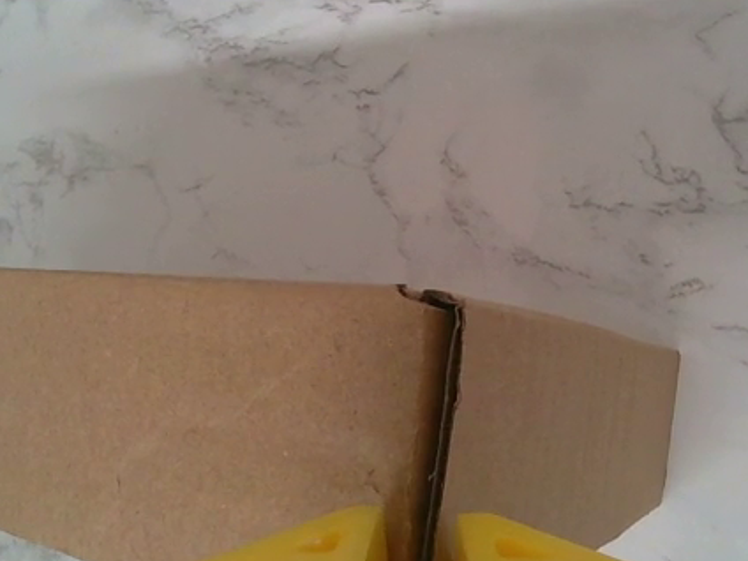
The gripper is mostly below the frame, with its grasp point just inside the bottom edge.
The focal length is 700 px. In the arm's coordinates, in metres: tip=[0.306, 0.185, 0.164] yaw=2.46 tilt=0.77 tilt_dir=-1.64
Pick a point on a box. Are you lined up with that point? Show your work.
Box: at (150, 394)
Spot straight below the gripper: (420, 543)
Gap right in the image ~ -0.050 m
Gap up in the image ~ 0.020 m
Image right, in the arm's axes = (cos(yaw), sin(yaw)) = (cos(2.46), sin(2.46)) = (-0.777, 0.630)
Image up, in the arm's axes = (-sin(yaw), cos(yaw)) = (-0.630, -0.777)
Move = gap right * image right + gap up * image up = -0.050 * (-0.777, 0.630) + 0.020 * (-0.630, -0.777) = (0.026, -0.047) m
New position = tip + move = (0.306, 0.185) + (0.026, -0.047) = (0.332, 0.138) m
Distance to move = sqrt(0.026**2 + (-0.047)**2) = 0.054 m
Lined up (within 0.02 m)? 0.054 >= 0.02, so no
